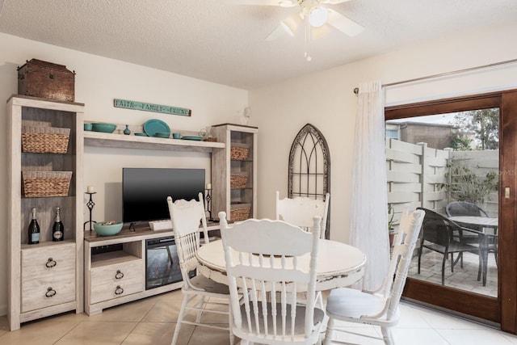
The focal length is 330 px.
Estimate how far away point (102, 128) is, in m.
3.332
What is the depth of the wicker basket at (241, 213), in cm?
450.4
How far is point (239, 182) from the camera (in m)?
4.510
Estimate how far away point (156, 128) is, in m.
3.949
